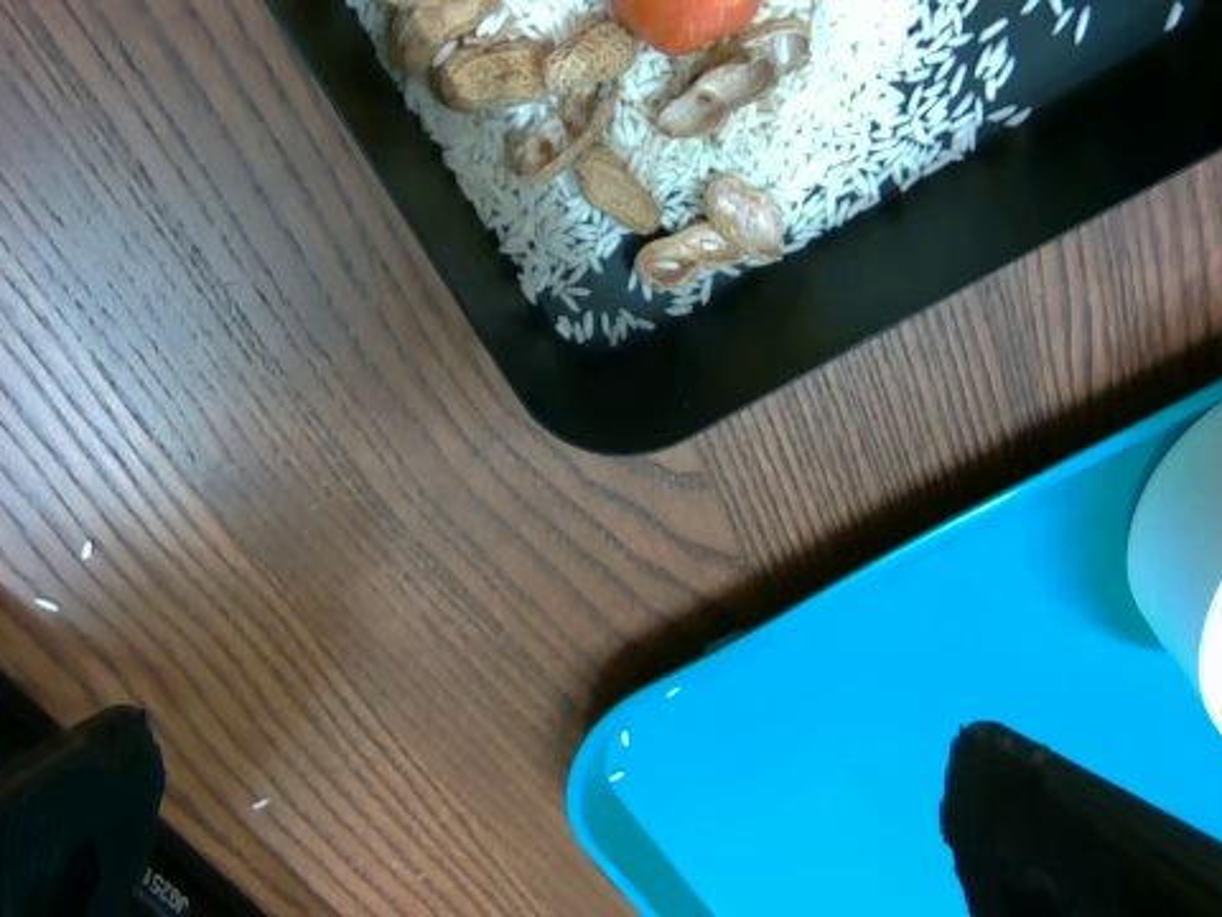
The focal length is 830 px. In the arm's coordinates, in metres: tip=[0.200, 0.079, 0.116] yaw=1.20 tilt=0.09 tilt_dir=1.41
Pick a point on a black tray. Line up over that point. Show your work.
Black tray: pixel (1149, 100)
Where the gripper would land: (508, 388)
Gap right in the image ≈ 0.135 m
Gap up in the image ≈ 0.067 m
Image right, in the arm's axes = (cos(yaw), sin(yaw)) = (cos(1.20), sin(1.20)) = (0.362, 0.932)
Image up, in the arm's axes = (-sin(yaw), cos(yaw)) = (-0.932, 0.362)
Move = gap right × image right + gap up × image up = 0.135 × (0.362, 0.932) + 0.067 × (-0.932, 0.362) = (-0.014, 0.150) m
New position = tip + move = (0.200, 0.079) + (-0.014, 0.150) = (0.186, 0.229) m
Distance to move = √((-0.014)² + 0.150²) = 0.151 m
Already lined up (within 0.02 m)? 0.151 ≥ 0.02, so no
